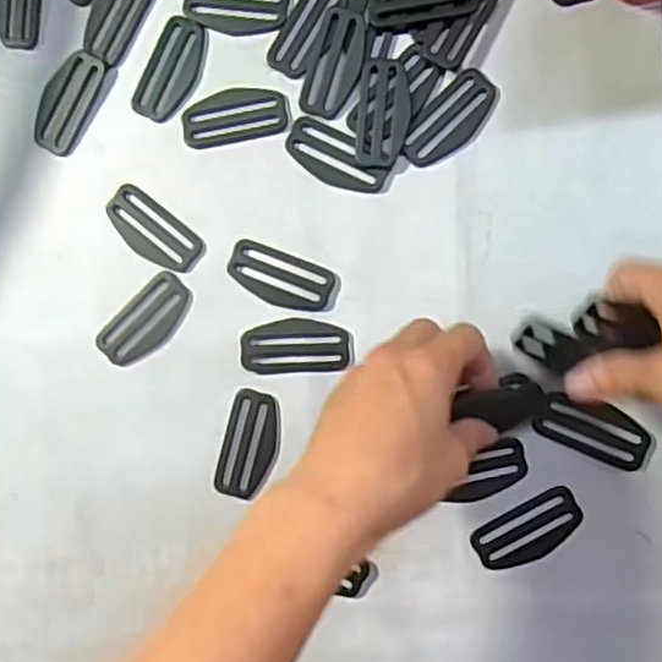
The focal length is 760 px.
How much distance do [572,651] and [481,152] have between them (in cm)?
27.4

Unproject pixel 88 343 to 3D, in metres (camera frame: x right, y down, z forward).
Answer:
(-0.140, 0.007, 0.442)

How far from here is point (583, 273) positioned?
410 millimetres

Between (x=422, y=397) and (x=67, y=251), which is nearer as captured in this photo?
(x=422, y=397)

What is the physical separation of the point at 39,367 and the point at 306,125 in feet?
0.685

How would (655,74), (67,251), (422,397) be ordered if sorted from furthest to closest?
(67,251) → (655,74) → (422,397)

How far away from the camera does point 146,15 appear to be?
443 millimetres

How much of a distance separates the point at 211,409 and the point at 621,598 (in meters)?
0.244

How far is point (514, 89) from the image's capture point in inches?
16.30

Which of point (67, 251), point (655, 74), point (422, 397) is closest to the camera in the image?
point (422, 397)

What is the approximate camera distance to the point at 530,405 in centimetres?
40.9

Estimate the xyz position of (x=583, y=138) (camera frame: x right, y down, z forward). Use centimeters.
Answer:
(13.7, -10.5, 41.1)

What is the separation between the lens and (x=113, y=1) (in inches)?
17.57

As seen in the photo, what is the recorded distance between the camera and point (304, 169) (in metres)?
0.427

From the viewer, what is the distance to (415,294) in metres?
0.417

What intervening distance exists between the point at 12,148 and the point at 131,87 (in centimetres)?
8.2

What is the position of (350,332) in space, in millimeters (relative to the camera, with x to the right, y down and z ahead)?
(11, 1, 422)

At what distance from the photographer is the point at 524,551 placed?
407 mm

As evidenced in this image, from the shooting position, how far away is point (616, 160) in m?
0.408

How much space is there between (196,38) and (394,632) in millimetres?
353

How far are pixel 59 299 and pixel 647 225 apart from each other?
33.4cm

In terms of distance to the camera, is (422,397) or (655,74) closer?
(422,397)
